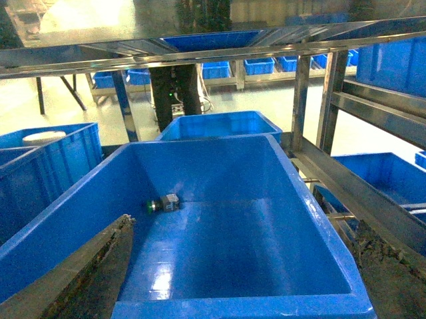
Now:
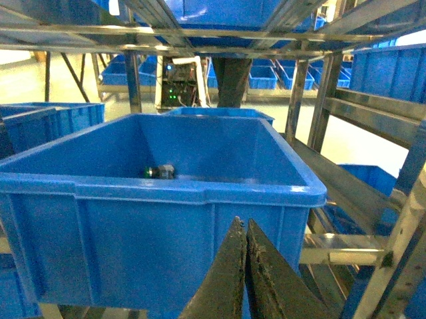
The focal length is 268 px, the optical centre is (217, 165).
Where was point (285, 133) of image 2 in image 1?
[291, 133]
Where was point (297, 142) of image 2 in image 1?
[305, 142]
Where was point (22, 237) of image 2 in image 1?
out of view
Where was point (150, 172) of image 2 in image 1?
[152, 206]
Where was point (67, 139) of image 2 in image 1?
[51, 212]
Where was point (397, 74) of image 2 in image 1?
[412, 61]
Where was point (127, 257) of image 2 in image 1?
out of view
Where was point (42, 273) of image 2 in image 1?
out of view
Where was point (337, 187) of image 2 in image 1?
[358, 199]
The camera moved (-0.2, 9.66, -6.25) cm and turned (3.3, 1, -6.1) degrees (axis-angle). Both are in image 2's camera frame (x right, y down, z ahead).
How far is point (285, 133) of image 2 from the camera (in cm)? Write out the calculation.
Match in image 1: (291, 133)
Lens distortion: small
Corrected for the turn = (291, 133) rotated by (-3.3, -1, 6.1) degrees = (288, 156)
Parallax in y = 156 - 133 = 23 px
Pixels from centre = 156 - 165 = -9 px
Depth = (focal length * move down - pixels from centre * move ahead) / parallax = (268 * 9.66 - (-9) * (-6.25)) / 23 = (2588.88 - 56.25) / 23 = 2532.63 / 23 = 110.1 cm
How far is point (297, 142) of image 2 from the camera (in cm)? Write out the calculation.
Match in image 1: (305, 142)
Lens distortion: small
Corrected for the turn = (305, 142) rotated by (-3.3, -1, 6.1) degrees = (301, 167)
Parallax in y = 167 - 142 = 25 px
Pixels from centre = 167 - 165 = 2 px
Depth = (focal length * move down - pixels from centre * move ahead) / parallax = (268 * 9.66 - 2 * (-6.25)) / 25 = (2588.88 - (-12.5)) / 25 = 2601.38 / 25 = 104.1 cm
